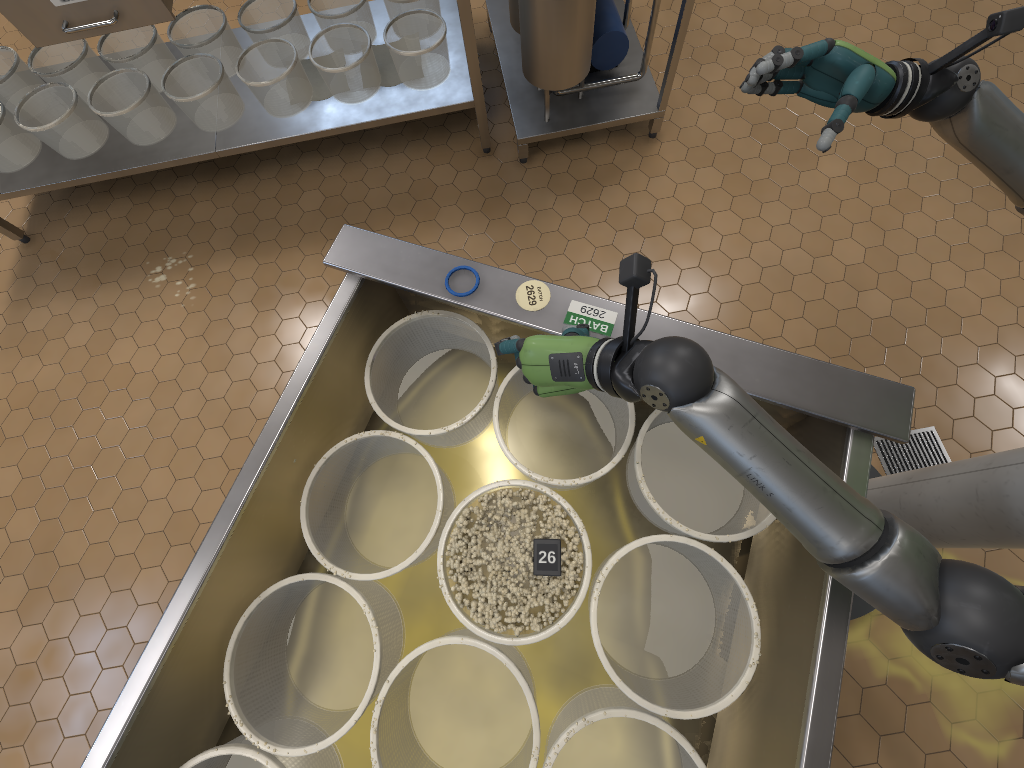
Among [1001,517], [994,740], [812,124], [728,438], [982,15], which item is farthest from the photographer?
[982,15]

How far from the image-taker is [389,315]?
0.864 m

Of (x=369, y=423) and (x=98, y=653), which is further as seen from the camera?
(x=98, y=653)

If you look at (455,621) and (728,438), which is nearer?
(728,438)

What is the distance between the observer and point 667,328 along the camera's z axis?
655mm

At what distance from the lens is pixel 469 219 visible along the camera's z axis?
1844 mm

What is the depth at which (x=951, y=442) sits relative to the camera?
1.433 metres

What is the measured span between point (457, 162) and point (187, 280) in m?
1.186

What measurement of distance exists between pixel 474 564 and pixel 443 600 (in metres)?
0.179

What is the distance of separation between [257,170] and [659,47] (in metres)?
1.854

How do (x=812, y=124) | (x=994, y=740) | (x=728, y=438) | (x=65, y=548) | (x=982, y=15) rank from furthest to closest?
1. (x=982, y=15)
2. (x=812, y=124)
3. (x=65, y=548)
4. (x=994, y=740)
5. (x=728, y=438)

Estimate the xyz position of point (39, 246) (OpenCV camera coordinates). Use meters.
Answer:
(-2.000, -0.582, 1.966)

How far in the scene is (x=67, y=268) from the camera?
191.7 centimetres

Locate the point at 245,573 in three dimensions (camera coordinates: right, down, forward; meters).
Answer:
(-0.394, 0.280, 0.687)

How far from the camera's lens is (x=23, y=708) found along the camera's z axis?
4.544 ft

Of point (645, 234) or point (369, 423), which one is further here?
point (645, 234)

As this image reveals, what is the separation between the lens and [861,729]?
3.991ft

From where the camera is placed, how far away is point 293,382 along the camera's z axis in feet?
2.252

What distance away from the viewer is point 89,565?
59.43 inches

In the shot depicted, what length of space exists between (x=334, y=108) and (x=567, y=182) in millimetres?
929

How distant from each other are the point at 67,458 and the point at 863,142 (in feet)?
10.468

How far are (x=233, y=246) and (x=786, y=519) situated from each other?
2126 mm

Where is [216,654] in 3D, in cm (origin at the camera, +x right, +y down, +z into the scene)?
(-43.3, 39.7, 68.1)
